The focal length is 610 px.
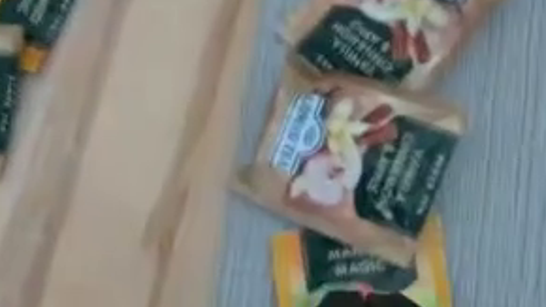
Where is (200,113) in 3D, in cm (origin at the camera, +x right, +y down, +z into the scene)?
(-3.0, -1.6, 25.5)

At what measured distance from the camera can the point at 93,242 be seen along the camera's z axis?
0.249 m

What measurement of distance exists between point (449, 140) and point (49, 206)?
164mm

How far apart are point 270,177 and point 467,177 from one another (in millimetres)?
77

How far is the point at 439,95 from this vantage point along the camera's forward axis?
9.50 inches

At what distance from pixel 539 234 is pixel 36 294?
0.200m

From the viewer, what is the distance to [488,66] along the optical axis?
243 mm

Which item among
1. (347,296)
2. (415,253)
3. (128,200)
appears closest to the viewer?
(347,296)

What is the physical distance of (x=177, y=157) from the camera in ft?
0.828

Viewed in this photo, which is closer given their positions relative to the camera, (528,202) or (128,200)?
(528,202)

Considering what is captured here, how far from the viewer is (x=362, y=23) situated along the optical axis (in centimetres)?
24.8

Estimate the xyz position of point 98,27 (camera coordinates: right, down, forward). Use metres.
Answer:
(-0.075, -0.054, 0.271)

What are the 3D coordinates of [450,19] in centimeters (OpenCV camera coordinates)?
(7.1, -5.3, 24.1)

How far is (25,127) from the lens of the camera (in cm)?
26.5

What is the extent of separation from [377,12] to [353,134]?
0.052 m

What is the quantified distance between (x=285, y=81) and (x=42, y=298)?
0.131 meters

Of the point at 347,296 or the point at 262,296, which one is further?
the point at 262,296

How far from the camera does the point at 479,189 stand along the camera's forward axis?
23.2cm

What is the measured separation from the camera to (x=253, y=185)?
24.0cm

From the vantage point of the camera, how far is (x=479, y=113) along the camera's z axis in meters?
0.239

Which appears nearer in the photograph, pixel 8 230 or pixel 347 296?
pixel 347 296

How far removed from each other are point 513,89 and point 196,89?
0.422ft

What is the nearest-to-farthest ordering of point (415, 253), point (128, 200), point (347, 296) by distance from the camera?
point (347, 296), point (415, 253), point (128, 200)
